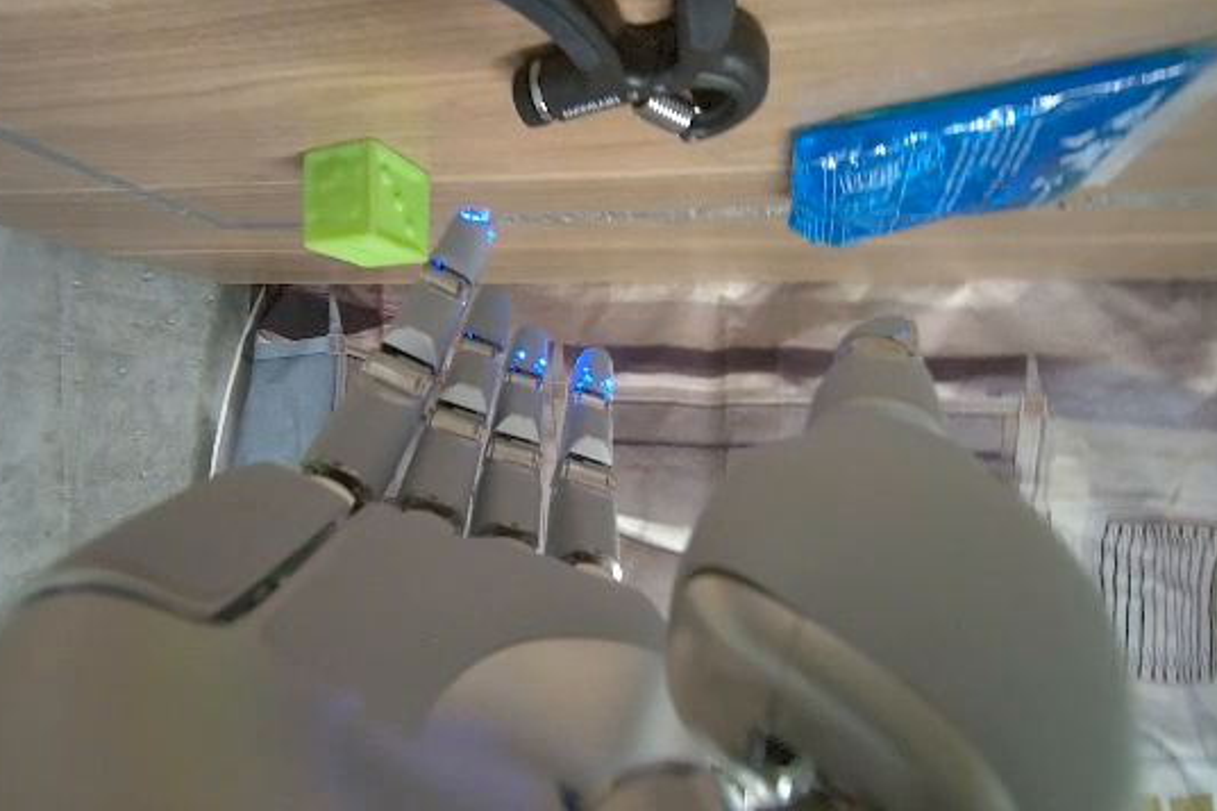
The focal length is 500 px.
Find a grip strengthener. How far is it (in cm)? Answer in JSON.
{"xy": [636, 78], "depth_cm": 19.2}
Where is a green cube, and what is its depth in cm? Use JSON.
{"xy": [368, 201], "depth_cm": 29.2}
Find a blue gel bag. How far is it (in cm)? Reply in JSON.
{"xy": [1002, 135], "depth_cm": 23.9}
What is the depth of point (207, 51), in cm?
21.5
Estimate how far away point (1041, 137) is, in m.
0.24
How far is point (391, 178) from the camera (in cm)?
30.6
